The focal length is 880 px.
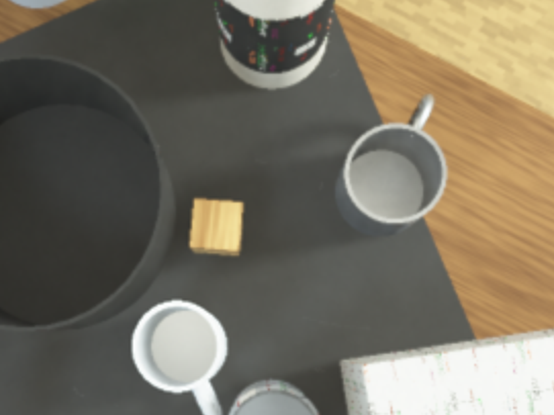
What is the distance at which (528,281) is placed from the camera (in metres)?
0.73

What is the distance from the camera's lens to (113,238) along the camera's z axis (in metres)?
0.72

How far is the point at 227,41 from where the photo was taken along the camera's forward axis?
2.260 feet

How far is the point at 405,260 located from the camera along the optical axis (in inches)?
28.78

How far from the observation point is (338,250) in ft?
2.40

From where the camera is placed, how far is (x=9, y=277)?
71.8cm

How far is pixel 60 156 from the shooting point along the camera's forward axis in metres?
0.73

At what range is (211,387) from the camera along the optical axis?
0.71 metres

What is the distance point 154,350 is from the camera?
711mm
